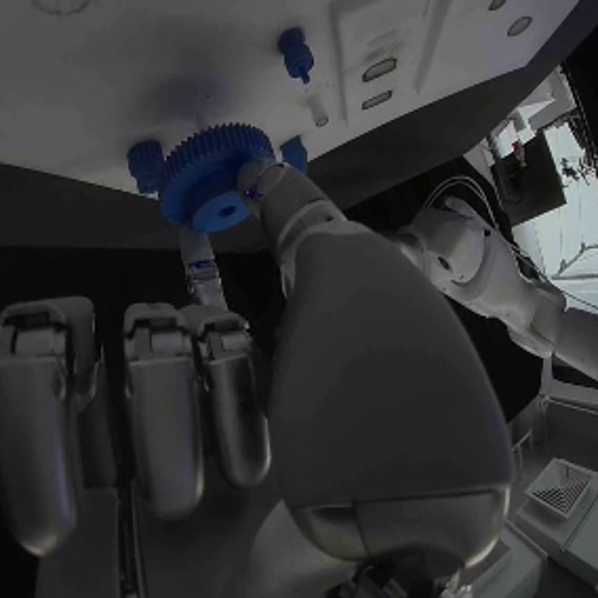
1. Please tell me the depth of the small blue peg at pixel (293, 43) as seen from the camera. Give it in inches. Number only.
4.4
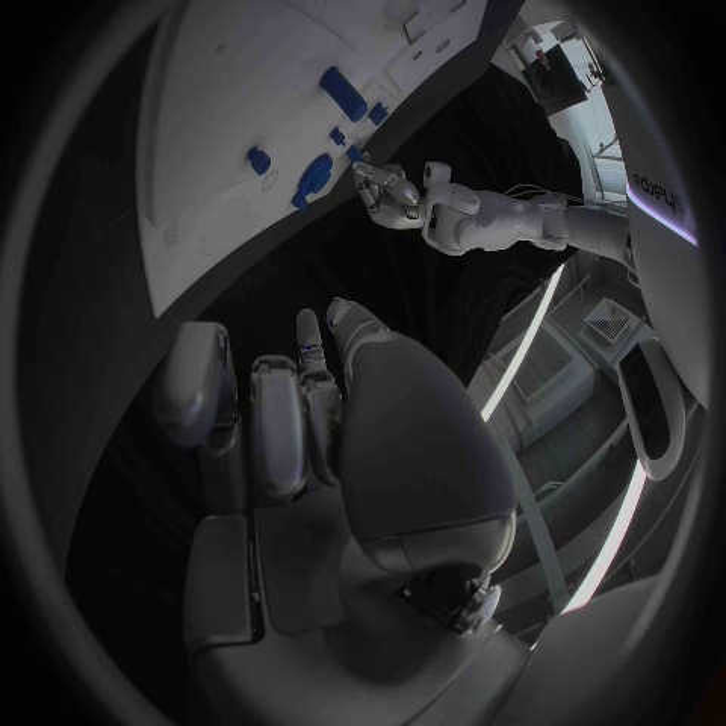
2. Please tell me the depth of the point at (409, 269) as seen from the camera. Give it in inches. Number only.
32.3
